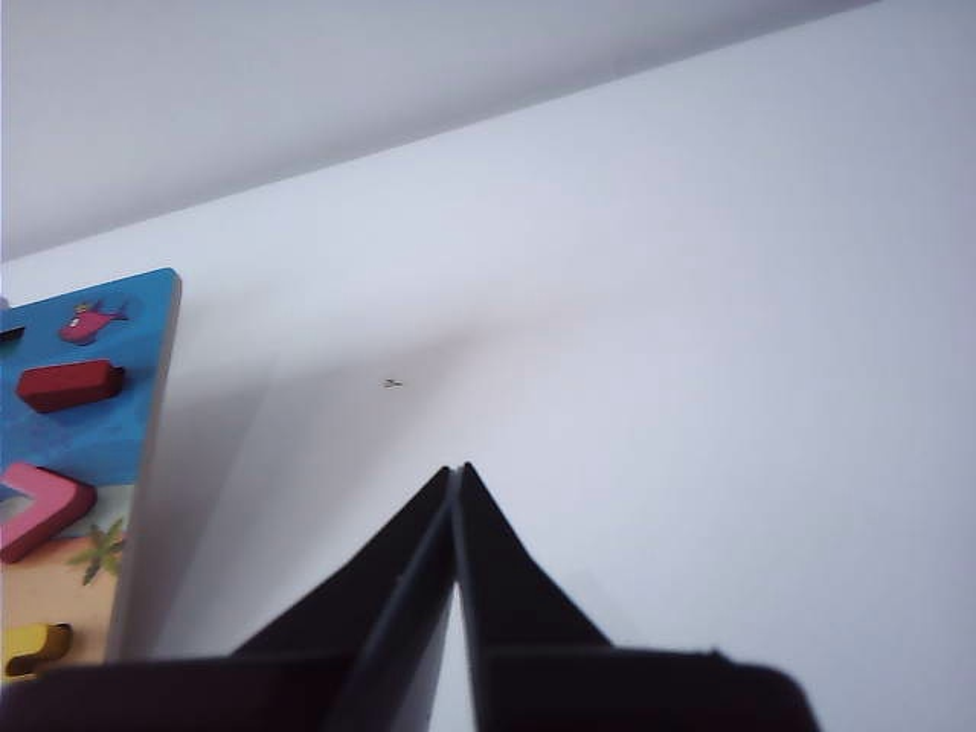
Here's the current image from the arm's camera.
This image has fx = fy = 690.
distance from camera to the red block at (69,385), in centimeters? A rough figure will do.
The depth is 26 centimeters.
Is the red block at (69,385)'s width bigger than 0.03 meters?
nope
